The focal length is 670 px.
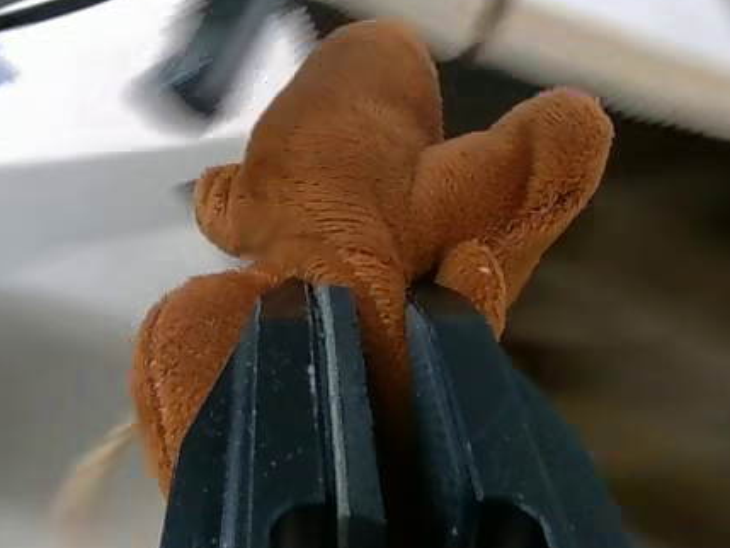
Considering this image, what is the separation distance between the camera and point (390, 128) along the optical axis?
115 mm

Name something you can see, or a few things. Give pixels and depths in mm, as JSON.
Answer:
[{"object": "orange-brown plush animal", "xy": [382, 191], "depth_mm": 105}]

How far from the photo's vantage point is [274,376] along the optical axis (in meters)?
0.069

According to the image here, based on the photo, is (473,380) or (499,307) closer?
(473,380)

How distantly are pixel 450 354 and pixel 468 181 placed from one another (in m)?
0.045

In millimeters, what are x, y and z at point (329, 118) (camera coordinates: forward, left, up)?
(113, 6, 26)

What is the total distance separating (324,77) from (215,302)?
1.94 inches

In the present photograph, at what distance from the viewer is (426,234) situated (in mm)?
105

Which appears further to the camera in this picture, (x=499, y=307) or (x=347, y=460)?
(x=499, y=307)

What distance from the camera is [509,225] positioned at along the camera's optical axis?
0.110 m

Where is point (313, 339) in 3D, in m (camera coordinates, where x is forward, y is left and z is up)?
(0.078, 0.006, -0.007)

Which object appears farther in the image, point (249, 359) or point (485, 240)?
point (485, 240)

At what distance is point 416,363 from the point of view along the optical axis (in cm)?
7.9

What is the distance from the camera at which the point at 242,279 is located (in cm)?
10.0

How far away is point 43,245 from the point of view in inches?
11.97

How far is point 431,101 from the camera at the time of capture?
12.7 centimetres

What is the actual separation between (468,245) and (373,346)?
28 mm
